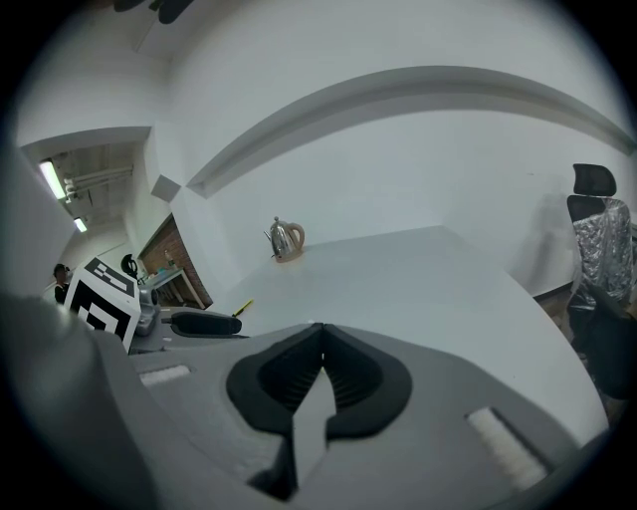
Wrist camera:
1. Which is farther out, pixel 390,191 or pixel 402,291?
Pixel 390,191
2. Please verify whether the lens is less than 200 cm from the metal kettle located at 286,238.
Yes
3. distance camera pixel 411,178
60.5 cm
